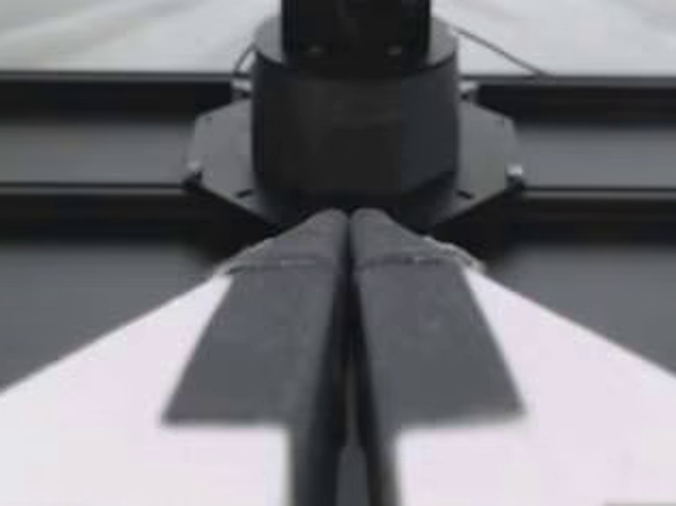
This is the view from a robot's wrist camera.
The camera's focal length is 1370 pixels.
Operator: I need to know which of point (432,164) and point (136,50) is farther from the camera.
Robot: point (136,50)
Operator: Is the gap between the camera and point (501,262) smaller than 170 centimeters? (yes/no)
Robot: yes
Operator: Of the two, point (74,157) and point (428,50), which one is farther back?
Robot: point (74,157)
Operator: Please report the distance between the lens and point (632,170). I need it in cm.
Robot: roughly 84.0 centimeters
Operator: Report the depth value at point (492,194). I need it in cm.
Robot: roughly 76.4 centimeters
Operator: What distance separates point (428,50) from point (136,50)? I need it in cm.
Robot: roughly 36.8 centimeters
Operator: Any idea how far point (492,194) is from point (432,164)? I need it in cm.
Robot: roughly 3.8 centimeters
